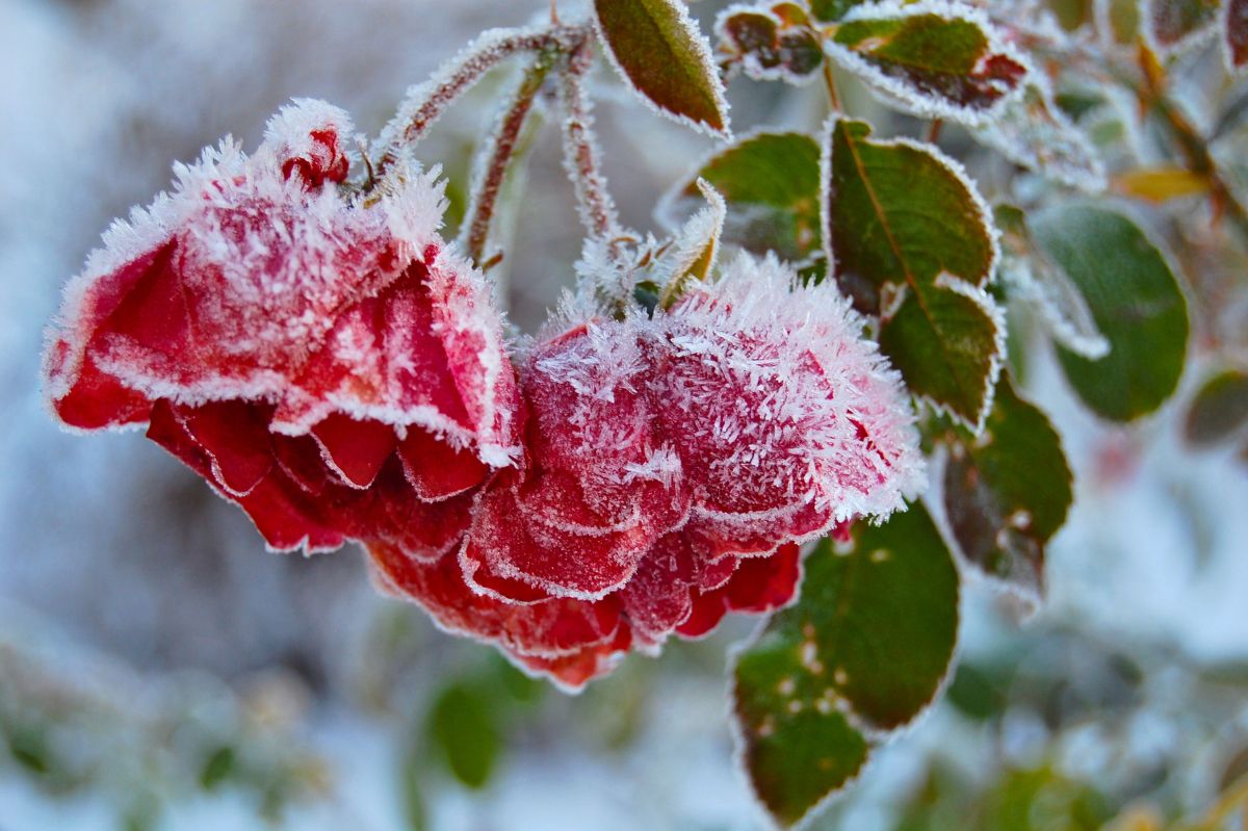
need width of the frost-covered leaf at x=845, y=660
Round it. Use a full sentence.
The estimated width of the frost-covered leaf at x=845, y=660 is 3 cm.
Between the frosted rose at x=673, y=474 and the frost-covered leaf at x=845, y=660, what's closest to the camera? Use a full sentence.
Of the frosted rose at x=673, y=474 and the frost-covered leaf at x=845, y=660, the camera is closer to the frosted rose.
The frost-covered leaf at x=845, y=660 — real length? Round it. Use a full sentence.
The true length of the frost-covered leaf at x=845, y=660, not its pixel size, is 5 cm.
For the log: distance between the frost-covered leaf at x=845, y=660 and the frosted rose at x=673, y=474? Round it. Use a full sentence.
Between the frost-covered leaf at x=845, y=660 and the frosted rose at x=673, y=474, the distance is 7 cm.
